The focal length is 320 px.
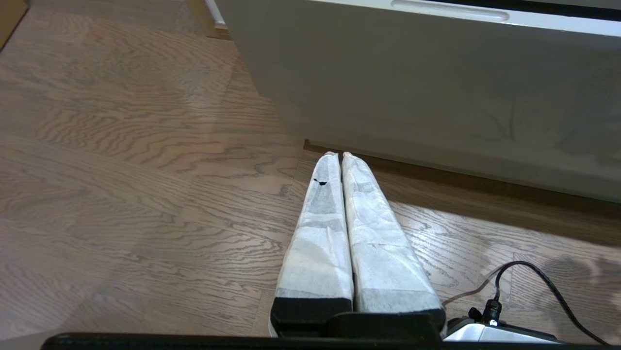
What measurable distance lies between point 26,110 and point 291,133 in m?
1.04

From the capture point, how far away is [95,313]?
880 mm

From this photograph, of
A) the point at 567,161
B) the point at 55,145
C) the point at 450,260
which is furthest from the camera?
the point at 55,145

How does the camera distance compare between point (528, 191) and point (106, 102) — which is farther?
point (106, 102)

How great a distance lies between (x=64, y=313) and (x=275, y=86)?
0.88 meters

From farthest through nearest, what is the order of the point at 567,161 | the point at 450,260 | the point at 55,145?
the point at 55,145
the point at 450,260
the point at 567,161

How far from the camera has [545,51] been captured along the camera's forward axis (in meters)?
0.41

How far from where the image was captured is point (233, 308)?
854 mm

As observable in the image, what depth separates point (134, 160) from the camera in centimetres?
102.6

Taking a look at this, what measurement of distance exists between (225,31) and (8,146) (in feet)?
2.87

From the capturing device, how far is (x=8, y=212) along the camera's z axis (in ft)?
3.35

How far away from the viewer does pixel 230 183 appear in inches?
38.04

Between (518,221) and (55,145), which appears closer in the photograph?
(518,221)

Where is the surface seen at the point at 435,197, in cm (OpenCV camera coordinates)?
(34.8, 5.3, 89.4)

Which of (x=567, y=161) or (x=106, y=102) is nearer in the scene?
(x=567, y=161)

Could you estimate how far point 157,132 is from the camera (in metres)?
1.05

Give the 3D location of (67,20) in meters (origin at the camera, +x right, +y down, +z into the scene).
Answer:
(-0.991, -0.637, 1.264)

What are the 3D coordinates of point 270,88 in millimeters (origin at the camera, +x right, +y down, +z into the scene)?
(-92, -197, 696)

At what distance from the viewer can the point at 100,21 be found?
1.24m

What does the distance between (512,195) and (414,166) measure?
275 mm

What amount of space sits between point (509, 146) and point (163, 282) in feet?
3.08

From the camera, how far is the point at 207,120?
41.04 inches

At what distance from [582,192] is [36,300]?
59.62 inches
